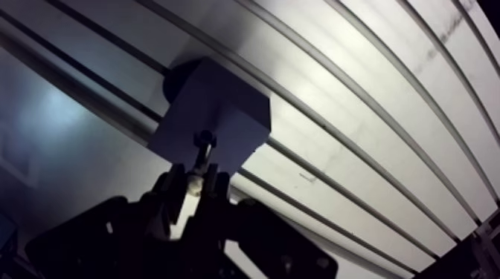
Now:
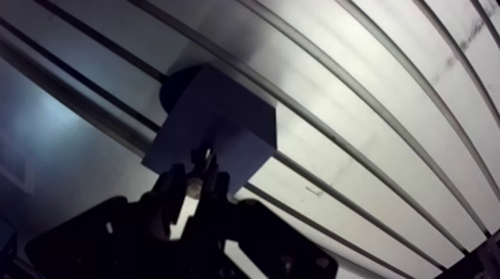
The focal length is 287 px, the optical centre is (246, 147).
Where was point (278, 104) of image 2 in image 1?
[272, 95]
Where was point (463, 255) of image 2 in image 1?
[455, 243]
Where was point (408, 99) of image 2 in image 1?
[392, 89]
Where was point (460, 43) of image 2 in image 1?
[440, 36]
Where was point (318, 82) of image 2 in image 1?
[309, 74]
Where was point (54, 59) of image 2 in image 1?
[62, 55]
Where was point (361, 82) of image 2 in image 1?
[349, 73]
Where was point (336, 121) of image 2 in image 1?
[326, 110]
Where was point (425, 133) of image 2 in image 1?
[411, 121]
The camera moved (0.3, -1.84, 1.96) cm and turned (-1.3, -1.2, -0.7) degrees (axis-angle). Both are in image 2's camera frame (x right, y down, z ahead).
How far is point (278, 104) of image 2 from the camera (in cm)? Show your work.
Match in image 1: (272, 95)
Lens distortion: small
Without the rotation = (272, 95) rotated by (1.3, 1.2, 0.7) degrees = (279, 88)
Parallax in y = 88 - 104 = -16 px
Pixels from centre = 88 - 147 = -59 px
Depth = (focal length × move down - pixels from centre × move ahead) / parallax = (287 × (-1.84) - (-59) × 1.96) / (-16) = (-528.08 - (-115.64)) / (-16) = -412.44 / (-16) = 25.8 cm
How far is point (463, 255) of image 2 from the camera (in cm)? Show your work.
Match in image 1: (455, 243)
Lens distortion: too large to triangulate
Depth by eye ≈ 35.4 cm
